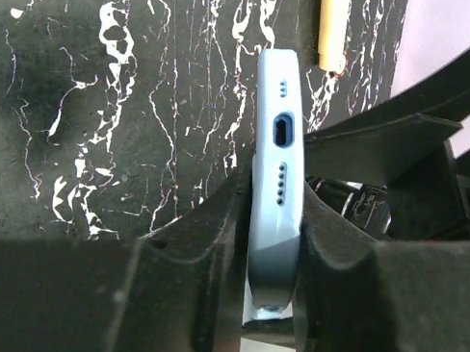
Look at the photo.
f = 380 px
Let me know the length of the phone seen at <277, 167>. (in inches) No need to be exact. 3 in
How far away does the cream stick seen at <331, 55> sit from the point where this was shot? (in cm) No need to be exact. 47 cm
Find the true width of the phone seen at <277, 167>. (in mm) 13 mm
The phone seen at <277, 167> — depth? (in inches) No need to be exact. 4 in
